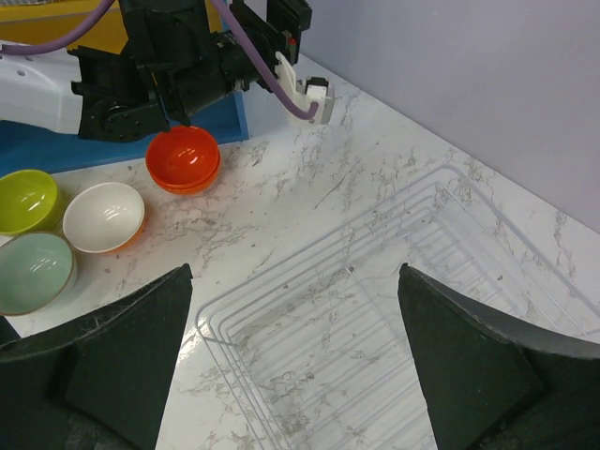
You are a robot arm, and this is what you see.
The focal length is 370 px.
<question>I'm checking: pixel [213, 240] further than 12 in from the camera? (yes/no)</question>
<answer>yes</answer>
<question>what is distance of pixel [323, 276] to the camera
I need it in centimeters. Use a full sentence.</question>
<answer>From the lens, pixel [323, 276] is about 55.3 cm away.</answer>
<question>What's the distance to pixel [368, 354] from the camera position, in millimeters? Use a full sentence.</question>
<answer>The z-distance from the camera to pixel [368, 354] is 503 mm.</answer>
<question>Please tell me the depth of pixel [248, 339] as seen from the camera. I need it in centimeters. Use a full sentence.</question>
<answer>From where the picture was taken, pixel [248, 339] is about 51.0 cm away.</answer>
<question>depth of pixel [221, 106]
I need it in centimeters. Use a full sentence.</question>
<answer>The range from the camera to pixel [221, 106] is 69.8 cm.</answer>
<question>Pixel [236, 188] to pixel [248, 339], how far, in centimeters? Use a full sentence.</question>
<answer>The segment joining pixel [236, 188] and pixel [248, 339] has a length of 25.0 cm.</answer>
